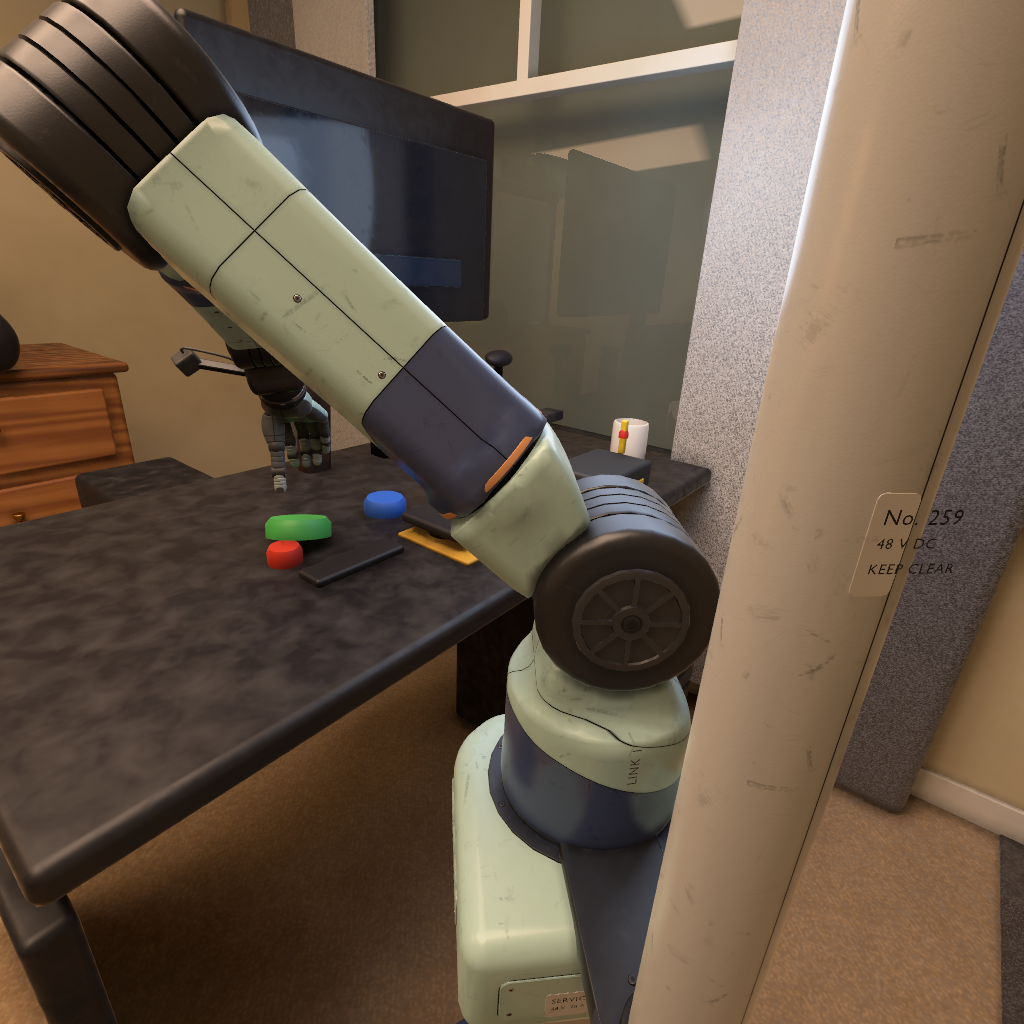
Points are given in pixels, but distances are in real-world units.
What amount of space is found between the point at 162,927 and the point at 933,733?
1.655 metres

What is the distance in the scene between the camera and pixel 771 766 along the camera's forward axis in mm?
193

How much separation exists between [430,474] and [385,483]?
895 mm

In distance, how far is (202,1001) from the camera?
3.223 feet

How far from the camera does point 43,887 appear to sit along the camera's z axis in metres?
0.416

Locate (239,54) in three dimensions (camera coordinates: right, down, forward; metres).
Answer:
(-0.427, -0.716, 0.899)

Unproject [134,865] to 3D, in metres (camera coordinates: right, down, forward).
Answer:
(-0.786, 0.736, 1.196)

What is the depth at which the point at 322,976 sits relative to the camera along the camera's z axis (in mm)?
1026

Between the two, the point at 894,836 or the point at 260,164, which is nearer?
the point at 260,164

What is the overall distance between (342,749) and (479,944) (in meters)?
1.278

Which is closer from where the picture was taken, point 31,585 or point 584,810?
point 584,810

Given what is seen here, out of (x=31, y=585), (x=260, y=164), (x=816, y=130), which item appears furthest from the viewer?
(x=816, y=130)

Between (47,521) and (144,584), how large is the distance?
1.070ft

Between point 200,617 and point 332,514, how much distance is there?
13.67 inches

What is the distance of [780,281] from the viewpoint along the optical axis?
1.200m

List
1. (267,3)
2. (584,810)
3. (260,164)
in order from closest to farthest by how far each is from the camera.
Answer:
(260,164) → (584,810) → (267,3)

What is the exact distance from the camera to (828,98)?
0.146 meters

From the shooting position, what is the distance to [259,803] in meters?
1.347

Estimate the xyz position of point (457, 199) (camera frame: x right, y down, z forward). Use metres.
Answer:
(-0.125, -0.714, 1.312)

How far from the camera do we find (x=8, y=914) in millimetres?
462

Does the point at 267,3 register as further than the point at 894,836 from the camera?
Yes

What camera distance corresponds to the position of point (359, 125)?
1.080m

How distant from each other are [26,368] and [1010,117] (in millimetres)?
2082
